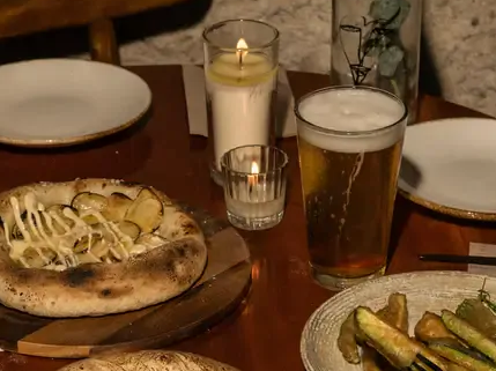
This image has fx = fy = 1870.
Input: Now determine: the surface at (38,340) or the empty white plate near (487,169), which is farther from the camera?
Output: The empty white plate near (487,169) is deeper.
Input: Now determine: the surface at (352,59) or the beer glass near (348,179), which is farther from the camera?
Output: The surface at (352,59) is deeper.
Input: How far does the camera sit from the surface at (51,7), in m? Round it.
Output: Roughly 2.13 meters.
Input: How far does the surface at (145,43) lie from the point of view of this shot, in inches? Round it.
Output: Looks like 92 inches.
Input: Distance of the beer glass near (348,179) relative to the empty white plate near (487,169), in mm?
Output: Estimated: 279 millimeters.
